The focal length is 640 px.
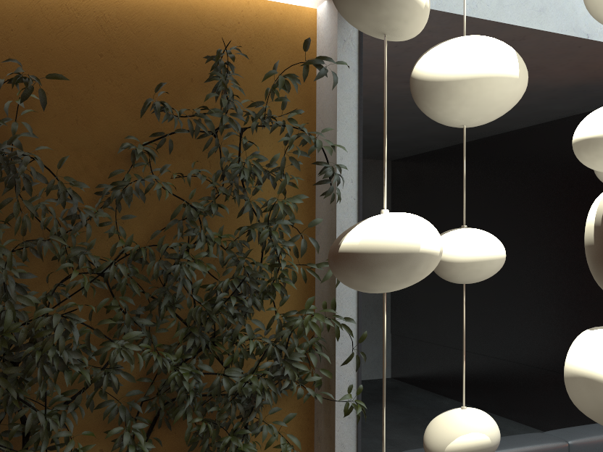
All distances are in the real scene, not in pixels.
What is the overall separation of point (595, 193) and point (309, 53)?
11.3ft

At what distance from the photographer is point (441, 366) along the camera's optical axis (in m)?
7.70

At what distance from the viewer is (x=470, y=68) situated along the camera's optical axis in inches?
25.0

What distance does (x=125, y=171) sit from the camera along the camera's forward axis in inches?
118

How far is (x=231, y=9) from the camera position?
3.21m

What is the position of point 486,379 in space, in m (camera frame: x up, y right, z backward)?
(-1.67, 2.02, -6.92)

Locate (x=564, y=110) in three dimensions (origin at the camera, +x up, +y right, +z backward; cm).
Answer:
(103, 234, -568)

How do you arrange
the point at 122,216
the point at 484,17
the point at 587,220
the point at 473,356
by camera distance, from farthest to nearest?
the point at 473,356 > the point at 484,17 > the point at 122,216 > the point at 587,220

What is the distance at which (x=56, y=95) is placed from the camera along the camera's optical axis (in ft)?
9.48

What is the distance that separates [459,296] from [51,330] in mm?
5726

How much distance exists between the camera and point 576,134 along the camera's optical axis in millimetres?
543

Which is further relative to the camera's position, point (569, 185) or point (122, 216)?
point (569, 185)

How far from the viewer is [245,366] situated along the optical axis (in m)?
3.18

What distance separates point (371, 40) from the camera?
3888 mm

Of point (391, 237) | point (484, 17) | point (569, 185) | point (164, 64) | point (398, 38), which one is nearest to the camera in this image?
point (391, 237)

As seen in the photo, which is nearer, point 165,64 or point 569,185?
point 165,64

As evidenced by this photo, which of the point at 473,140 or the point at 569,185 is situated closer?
the point at 569,185

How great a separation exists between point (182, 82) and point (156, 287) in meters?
0.98

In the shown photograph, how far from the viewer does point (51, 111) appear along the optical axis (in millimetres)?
2878

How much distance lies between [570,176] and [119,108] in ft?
14.5

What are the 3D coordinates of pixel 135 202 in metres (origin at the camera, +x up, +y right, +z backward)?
(0.11, -0.77, -3.00)

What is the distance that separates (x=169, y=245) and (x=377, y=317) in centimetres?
625

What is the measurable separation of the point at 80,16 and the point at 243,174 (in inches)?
40.4
